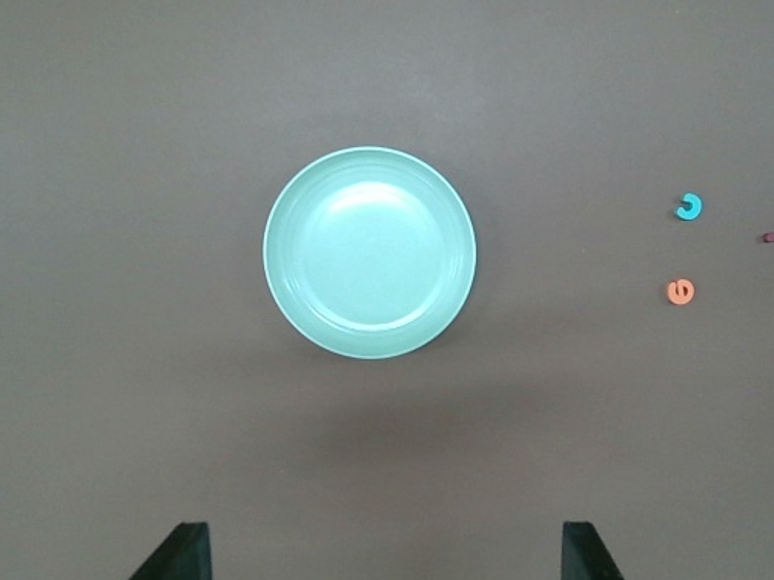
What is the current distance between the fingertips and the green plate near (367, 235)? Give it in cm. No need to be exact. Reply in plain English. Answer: Measured from the fingertips, the green plate is 43 centimeters away.
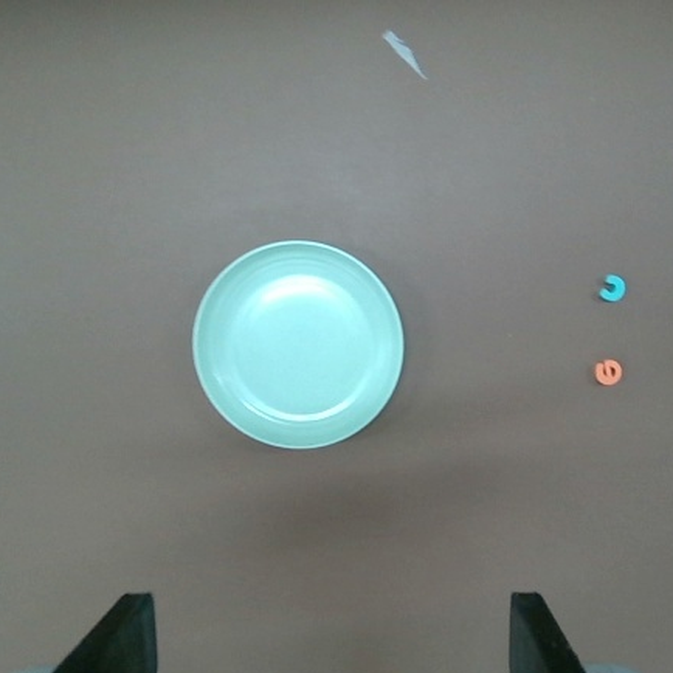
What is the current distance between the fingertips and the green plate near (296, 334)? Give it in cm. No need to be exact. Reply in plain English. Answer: Measured from the fingertips, the green plate is 44 centimeters away.
